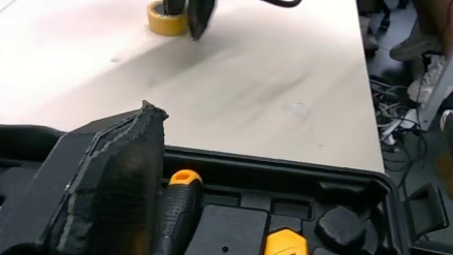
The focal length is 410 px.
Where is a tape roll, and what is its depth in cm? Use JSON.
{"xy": [165, 25], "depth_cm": 42.1}
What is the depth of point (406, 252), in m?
0.224
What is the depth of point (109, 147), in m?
0.068
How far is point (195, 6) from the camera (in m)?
0.391
